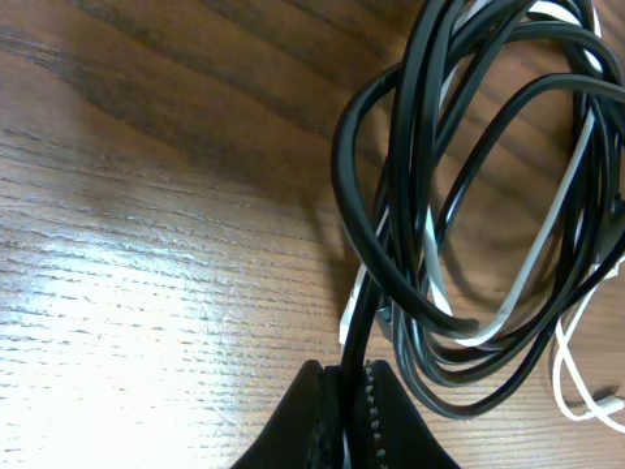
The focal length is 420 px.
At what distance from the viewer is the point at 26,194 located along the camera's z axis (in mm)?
102

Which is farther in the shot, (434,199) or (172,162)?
(434,199)

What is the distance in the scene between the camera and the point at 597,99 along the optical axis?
5.48 inches

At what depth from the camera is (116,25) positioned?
0.314 ft

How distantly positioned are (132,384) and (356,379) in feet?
0.24

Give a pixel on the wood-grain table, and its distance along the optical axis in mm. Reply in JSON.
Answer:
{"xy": [123, 196], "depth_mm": 108}

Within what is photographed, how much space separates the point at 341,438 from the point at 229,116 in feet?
0.26

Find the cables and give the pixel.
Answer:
(429, 65)

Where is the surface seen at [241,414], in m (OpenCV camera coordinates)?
(-0.024, 0.061, 0.145)

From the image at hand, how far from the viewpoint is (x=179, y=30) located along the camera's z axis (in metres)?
0.10

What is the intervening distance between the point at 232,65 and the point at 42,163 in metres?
0.05

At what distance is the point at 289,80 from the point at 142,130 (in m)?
0.04

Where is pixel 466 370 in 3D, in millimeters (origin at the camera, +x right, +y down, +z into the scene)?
(60, 53, 159)

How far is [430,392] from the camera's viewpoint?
0.509ft

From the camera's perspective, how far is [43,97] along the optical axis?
0.10 meters

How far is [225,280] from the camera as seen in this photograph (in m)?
0.13

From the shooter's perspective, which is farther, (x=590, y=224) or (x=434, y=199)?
(x=590, y=224)

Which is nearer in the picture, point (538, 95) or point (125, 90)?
point (125, 90)

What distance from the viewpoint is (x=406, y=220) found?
0.10 meters
